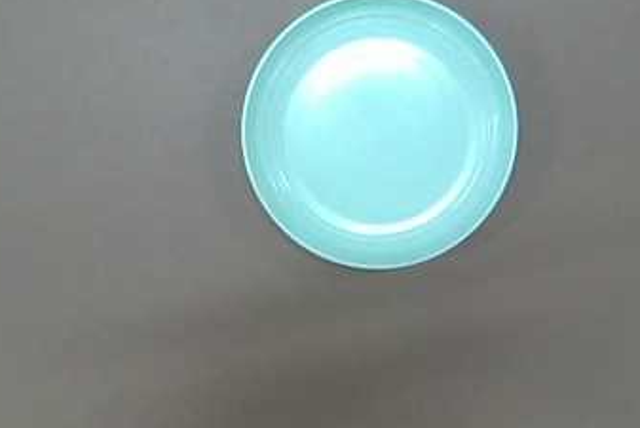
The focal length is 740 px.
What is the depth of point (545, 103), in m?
0.547
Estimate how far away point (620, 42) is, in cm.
54.0
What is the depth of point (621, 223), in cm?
56.2
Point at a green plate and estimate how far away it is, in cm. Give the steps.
Pixel: (378, 113)
Edge pixels: (281, 228), (478, 30)
Size in pixels = sqrt((478 - 281)^2 + (228 - 30)^2) = 279 px
Actual size: about 19.8 cm
Depth = focal length * actual size / size in pixels = 740 * 19.8 / 279 = 52.5 cm
